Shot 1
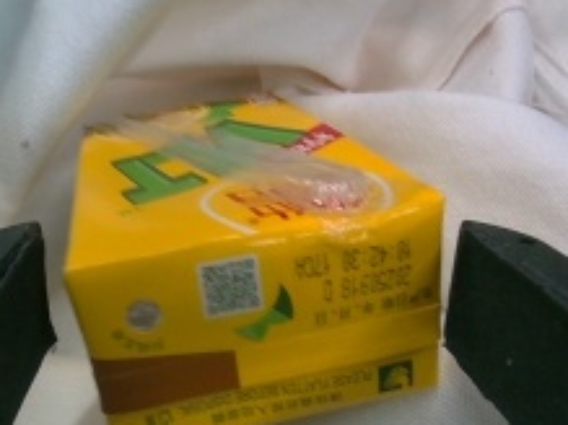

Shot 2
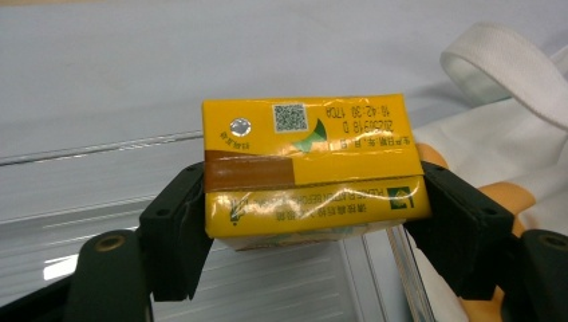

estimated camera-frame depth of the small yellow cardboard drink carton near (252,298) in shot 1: 8 cm
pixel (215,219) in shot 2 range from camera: 7 cm
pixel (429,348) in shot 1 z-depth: 10 cm
